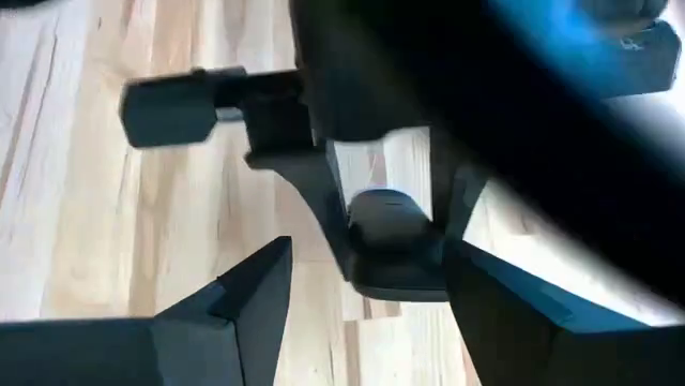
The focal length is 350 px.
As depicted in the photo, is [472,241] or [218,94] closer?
[218,94]

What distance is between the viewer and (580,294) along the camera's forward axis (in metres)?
0.300

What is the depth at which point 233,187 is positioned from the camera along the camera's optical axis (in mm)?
260

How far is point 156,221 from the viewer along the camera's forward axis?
242 millimetres

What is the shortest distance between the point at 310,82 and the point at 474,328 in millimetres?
71

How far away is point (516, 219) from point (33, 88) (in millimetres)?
391

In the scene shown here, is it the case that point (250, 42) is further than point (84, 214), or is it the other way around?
point (250, 42)

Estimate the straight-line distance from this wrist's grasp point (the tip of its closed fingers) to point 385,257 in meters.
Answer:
0.031

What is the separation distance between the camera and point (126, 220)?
0.238m

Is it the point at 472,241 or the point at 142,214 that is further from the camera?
the point at 472,241

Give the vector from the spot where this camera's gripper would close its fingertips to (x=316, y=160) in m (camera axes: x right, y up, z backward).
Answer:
(-0.022, 0.032, -0.031)

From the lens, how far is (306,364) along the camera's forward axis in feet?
0.784

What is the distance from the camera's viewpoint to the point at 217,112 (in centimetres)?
13.3

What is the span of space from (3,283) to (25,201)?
5.3 cm

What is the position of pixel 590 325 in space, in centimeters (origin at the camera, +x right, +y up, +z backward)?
(4.1, -2.2, -5.7)

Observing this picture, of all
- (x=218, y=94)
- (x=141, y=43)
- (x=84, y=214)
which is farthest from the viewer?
(x=141, y=43)

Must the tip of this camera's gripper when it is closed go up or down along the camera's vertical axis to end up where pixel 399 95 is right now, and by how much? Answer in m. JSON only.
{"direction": "up", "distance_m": 0.040}

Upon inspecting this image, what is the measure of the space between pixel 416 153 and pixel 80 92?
0.862 ft

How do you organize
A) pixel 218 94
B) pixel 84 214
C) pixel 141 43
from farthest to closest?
pixel 141 43
pixel 84 214
pixel 218 94

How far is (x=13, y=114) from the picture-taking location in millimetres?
239

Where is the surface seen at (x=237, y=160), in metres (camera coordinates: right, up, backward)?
(-0.081, 0.026, -0.265)

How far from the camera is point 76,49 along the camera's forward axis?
0.265 meters

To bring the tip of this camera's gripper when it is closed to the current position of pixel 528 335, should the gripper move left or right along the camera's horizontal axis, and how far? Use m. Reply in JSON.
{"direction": "right", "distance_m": 0.024}

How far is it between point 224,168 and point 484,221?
21.7 centimetres

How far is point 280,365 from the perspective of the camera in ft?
0.770

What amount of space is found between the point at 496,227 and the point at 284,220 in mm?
179

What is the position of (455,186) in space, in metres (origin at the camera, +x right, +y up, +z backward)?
(0.046, 0.003, -0.144)
